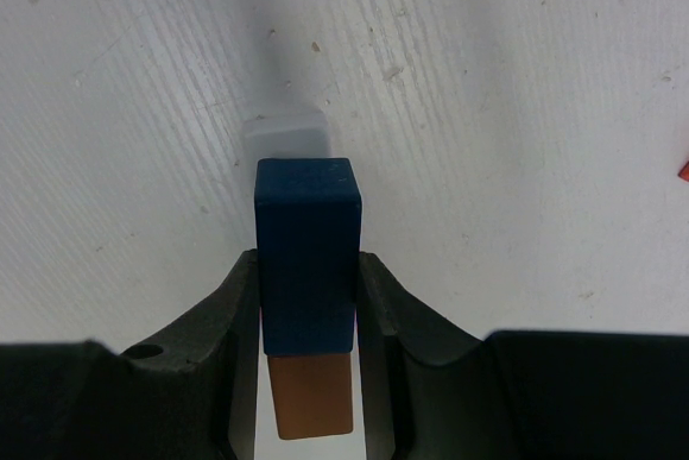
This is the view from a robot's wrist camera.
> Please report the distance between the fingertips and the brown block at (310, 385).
4.6 centimeters
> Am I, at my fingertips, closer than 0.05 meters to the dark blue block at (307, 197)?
yes
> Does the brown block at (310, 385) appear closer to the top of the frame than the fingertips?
no
